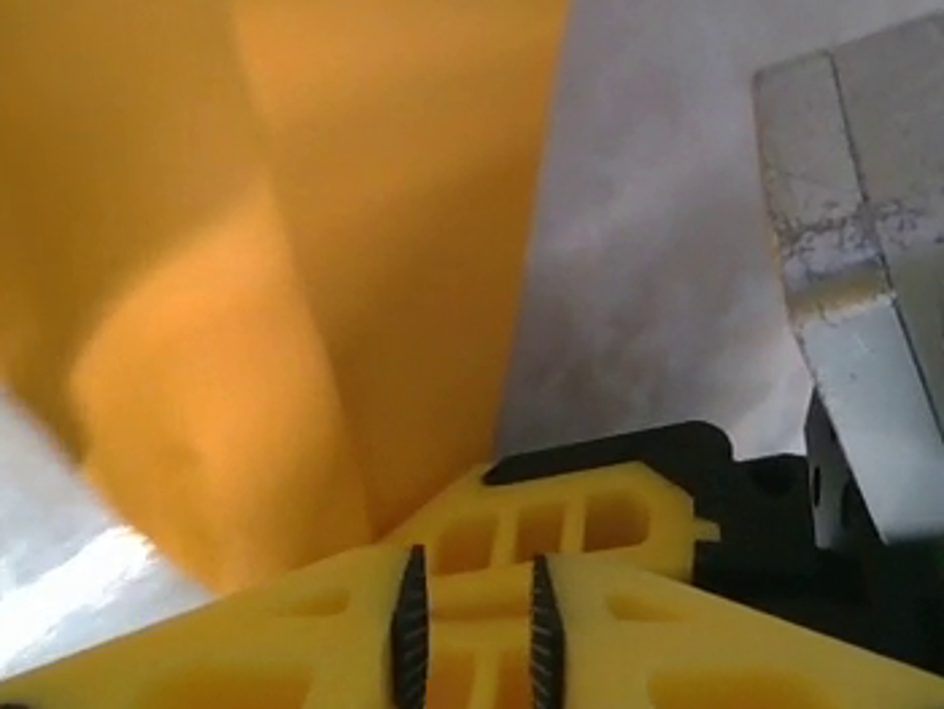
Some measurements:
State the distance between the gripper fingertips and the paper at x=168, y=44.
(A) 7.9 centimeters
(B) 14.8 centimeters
A
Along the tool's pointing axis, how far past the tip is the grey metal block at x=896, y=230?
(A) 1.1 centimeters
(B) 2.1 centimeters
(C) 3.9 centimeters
A
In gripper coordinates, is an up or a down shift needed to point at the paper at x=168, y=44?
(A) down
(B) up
B
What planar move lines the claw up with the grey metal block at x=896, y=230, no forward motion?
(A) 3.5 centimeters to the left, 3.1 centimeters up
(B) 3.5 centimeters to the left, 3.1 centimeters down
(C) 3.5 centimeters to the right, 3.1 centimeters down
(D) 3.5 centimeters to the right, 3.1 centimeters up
D
